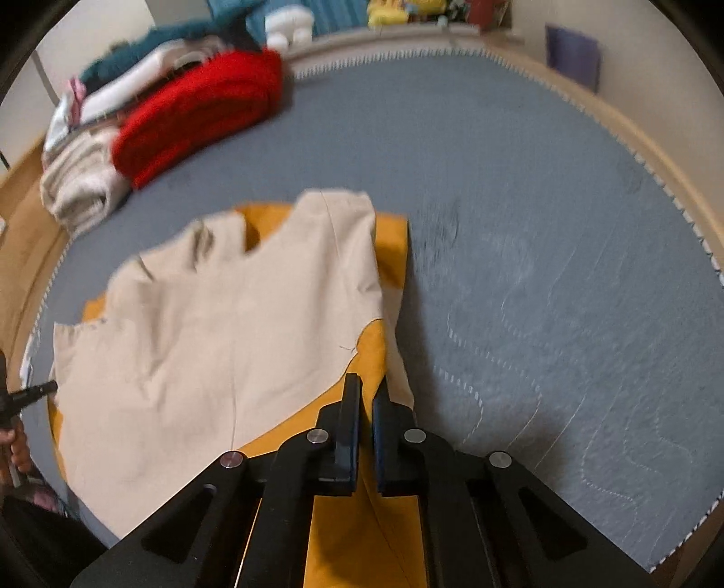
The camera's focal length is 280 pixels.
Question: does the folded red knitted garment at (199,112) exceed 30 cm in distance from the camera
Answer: yes

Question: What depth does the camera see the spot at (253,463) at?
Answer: 6.9 cm

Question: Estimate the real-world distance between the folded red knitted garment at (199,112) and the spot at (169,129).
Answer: 11.0 cm

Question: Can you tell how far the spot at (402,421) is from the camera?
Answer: 9.1 cm

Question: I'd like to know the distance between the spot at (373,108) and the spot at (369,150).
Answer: 20.8 cm

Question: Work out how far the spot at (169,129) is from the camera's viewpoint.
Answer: 53.0 cm

